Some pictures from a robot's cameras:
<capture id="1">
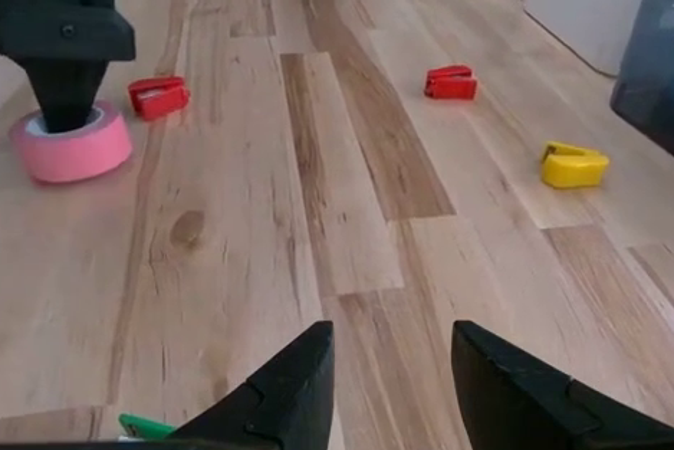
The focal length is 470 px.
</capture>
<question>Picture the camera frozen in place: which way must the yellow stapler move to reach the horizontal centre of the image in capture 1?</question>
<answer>Left</answer>
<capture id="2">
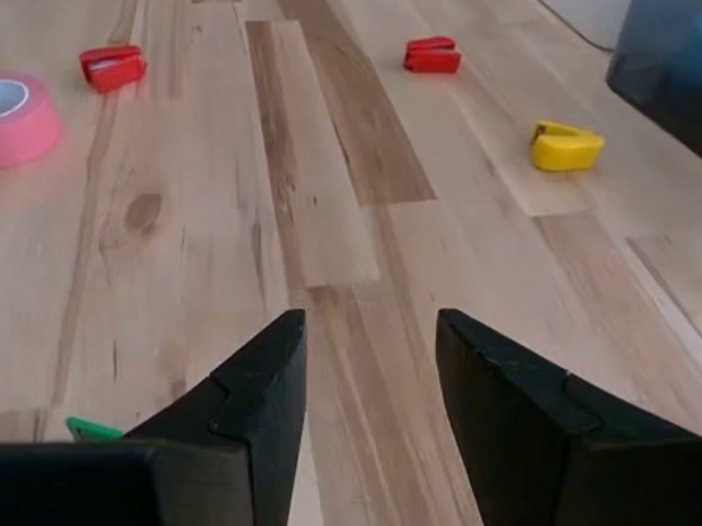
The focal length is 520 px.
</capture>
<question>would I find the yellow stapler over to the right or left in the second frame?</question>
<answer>Right</answer>
